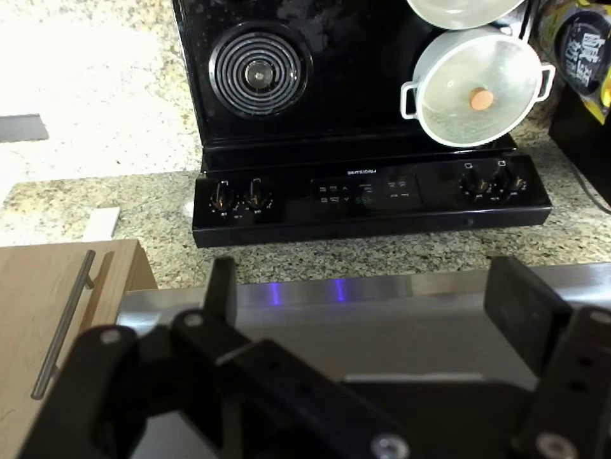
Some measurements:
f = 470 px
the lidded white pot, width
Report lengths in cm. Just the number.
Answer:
25.0
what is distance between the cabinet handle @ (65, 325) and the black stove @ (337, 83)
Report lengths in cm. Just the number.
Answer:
78.0
